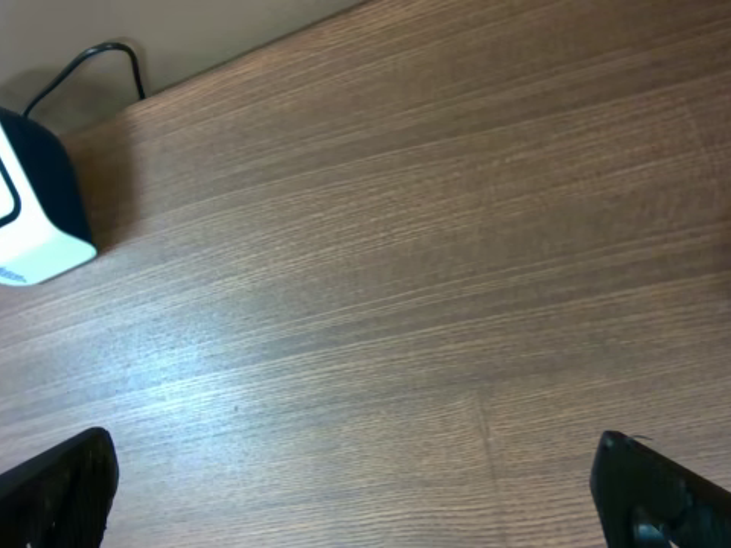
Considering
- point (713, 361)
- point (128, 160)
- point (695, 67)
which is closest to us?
point (713, 361)

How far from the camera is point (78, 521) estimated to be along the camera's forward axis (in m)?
0.082

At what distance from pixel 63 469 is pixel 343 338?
0.880 feet

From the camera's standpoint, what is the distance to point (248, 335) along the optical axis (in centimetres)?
36.1

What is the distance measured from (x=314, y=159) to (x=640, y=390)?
0.263 m

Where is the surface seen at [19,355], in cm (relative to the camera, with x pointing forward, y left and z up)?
(41.0, 29.5, -6.9)

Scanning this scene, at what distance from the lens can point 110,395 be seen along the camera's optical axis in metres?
0.384

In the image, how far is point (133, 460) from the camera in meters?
0.372

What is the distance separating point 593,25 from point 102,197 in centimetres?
39.3

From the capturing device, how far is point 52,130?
43.1 cm

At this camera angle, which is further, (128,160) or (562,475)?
(128,160)

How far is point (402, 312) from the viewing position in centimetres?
33.5

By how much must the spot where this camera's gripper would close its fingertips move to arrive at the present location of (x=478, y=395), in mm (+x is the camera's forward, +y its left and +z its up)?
(222, -75, -43)

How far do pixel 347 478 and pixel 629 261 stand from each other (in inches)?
8.98

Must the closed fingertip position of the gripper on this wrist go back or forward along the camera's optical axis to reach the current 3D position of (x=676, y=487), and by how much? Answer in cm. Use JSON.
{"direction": "back", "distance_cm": 2.3}

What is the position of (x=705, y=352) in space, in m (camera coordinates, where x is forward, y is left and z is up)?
(0.289, -0.198, -0.046)

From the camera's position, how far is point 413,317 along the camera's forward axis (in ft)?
1.092

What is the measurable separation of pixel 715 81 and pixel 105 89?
44.7 cm

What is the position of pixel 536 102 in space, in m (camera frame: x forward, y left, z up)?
(0.330, -0.114, 0.114)

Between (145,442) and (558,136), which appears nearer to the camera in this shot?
(558,136)

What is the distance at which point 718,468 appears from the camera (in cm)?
28.1

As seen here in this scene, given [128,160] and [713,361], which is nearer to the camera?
[713,361]

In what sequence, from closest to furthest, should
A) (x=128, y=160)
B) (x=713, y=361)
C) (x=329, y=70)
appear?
1. (x=713, y=361)
2. (x=329, y=70)
3. (x=128, y=160)

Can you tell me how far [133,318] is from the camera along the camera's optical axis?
38.6 centimetres

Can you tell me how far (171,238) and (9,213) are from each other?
11.1 centimetres

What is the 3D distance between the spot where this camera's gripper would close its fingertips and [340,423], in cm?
25.2

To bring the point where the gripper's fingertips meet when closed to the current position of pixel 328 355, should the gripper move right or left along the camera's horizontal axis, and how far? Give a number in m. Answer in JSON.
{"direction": "left", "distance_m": 0.024}
